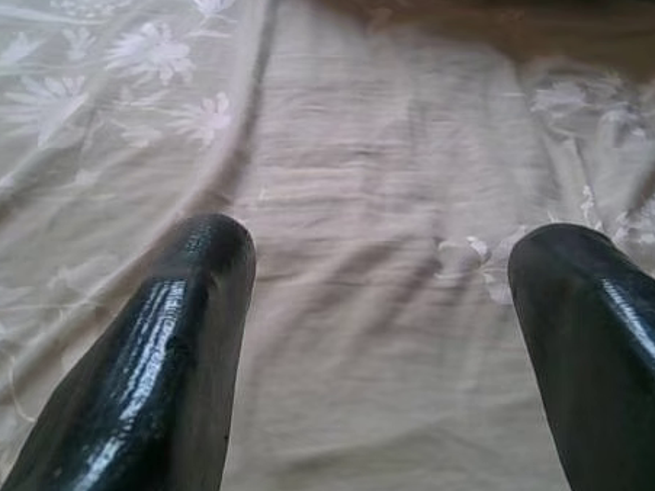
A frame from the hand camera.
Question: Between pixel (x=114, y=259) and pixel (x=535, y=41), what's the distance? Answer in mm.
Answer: Approx. 509 mm

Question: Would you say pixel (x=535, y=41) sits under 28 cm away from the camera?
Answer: No

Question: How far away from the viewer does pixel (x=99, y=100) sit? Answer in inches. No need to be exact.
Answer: Approx. 19 in

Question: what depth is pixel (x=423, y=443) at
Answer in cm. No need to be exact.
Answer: Approx. 35 cm

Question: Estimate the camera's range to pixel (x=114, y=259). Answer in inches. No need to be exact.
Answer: Approx. 16 in

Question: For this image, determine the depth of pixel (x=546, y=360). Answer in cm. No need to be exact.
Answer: Approx. 9 cm

